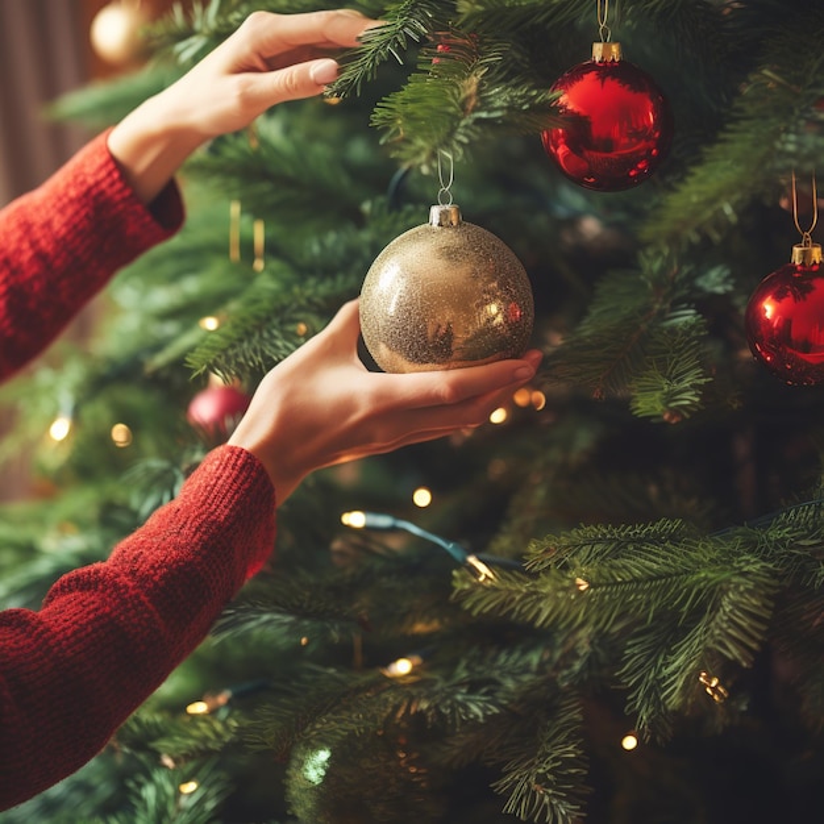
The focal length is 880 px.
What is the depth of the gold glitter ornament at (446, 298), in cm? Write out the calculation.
Edges: (359, 297), (533, 297)
True size ~ 9.7 cm
Size in pixels = 533 - 359 = 174 px
Depth = focal length * true size / size in pixels = 880 * 9.7 / 174 = 49.1 cm
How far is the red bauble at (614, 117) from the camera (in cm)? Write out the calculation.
Edges: (558, 78), (653, 172)
True size ~ 7.7 cm
Size in pixels = sqrt((653 - 558)**2 + (172 - 78)**2) = 134 px
Depth = focal length * true size / size in pixels = 880 * 7.7 / 134 = 50.6 cm
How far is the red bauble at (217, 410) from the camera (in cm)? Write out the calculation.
Edges: (187, 410), (245, 410)
True size ~ 5.4 cm
Size in pixels = 245 - 187 = 58 px
Depth = focal length * true size / size in pixels = 880 * 5.4 / 58 = 81.9 cm
